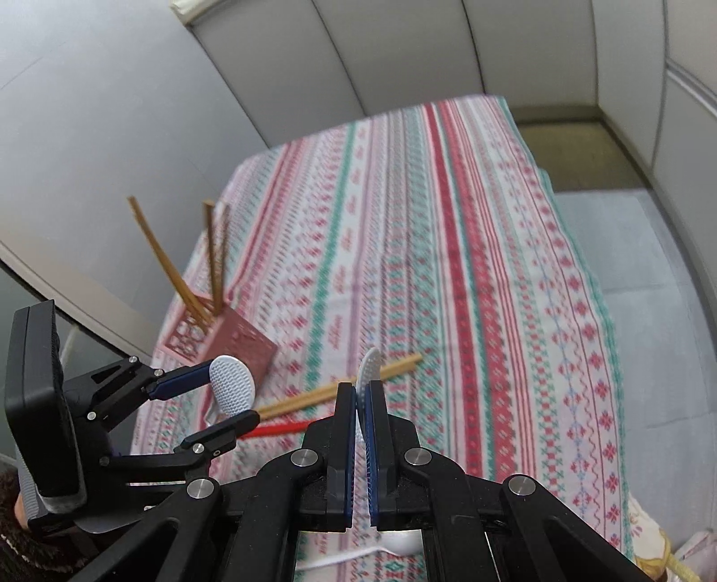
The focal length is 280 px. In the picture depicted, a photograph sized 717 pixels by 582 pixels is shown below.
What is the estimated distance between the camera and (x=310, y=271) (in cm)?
38.3

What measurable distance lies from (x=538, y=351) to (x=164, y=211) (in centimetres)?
80.0

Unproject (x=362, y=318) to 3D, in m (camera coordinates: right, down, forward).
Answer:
(0.005, 0.026, 0.323)

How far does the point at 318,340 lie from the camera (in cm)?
32.5

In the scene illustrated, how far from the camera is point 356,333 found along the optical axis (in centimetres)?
31.5

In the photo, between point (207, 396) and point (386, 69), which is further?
point (386, 69)

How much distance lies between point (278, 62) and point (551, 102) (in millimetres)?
907

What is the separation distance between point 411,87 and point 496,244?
2.461 feet

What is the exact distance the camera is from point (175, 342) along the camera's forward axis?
278mm

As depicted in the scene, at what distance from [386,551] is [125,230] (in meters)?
0.73

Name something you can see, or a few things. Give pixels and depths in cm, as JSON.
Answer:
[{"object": "red utensil", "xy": [278, 431], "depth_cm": 28.0}]

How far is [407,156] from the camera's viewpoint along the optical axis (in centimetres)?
45.6

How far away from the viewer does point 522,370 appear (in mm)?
240

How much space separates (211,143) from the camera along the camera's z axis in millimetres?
758

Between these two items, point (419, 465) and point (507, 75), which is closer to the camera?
point (419, 465)

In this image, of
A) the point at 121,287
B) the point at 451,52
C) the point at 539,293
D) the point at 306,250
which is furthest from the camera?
the point at 451,52

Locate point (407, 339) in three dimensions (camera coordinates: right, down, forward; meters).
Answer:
(0.049, 0.045, 0.294)

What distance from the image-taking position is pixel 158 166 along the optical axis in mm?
581
